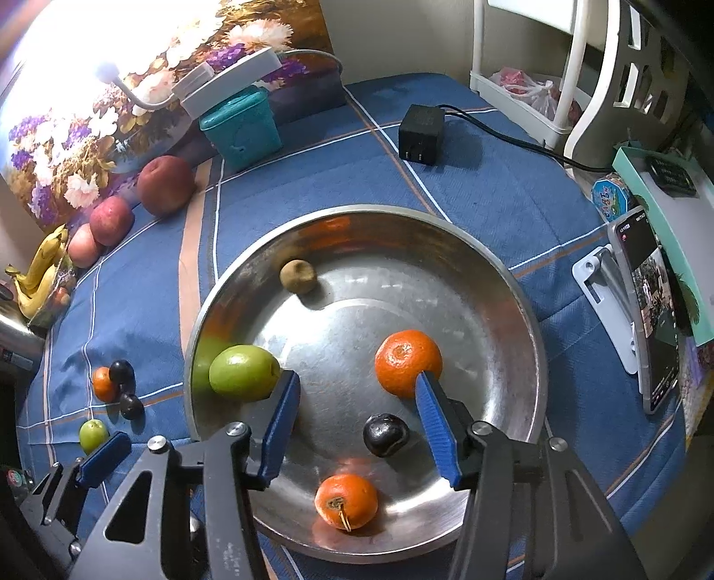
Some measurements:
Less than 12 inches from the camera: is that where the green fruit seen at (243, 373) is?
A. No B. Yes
B

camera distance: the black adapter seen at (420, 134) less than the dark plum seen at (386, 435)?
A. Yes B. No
B

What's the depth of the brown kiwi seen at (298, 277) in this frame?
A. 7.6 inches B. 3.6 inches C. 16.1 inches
A

